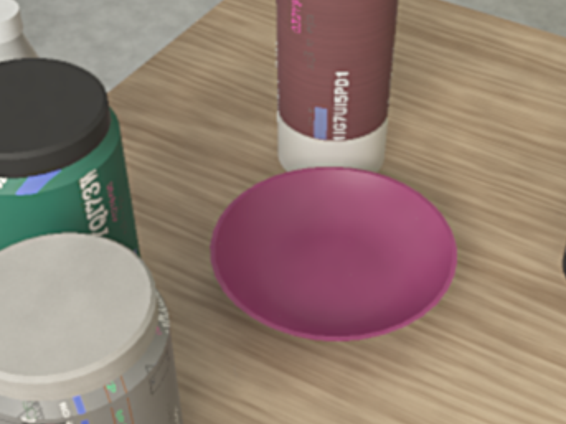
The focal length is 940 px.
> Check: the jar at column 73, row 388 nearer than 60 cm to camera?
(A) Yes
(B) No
(A) Yes
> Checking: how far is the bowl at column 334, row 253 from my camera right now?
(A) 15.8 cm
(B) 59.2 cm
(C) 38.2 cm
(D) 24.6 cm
(B) 59.2 cm
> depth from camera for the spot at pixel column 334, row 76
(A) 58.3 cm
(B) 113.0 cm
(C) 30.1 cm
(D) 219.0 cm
(A) 58.3 cm
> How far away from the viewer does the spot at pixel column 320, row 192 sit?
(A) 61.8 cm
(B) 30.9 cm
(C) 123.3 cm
(A) 61.8 cm
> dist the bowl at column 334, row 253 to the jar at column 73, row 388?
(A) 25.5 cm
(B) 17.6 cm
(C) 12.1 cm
(A) 25.5 cm
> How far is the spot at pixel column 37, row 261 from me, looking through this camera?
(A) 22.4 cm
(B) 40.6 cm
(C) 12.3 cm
(B) 40.6 cm
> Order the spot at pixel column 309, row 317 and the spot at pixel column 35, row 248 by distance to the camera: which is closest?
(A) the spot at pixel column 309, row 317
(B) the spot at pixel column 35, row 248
(B) the spot at pixel column 35, row 248
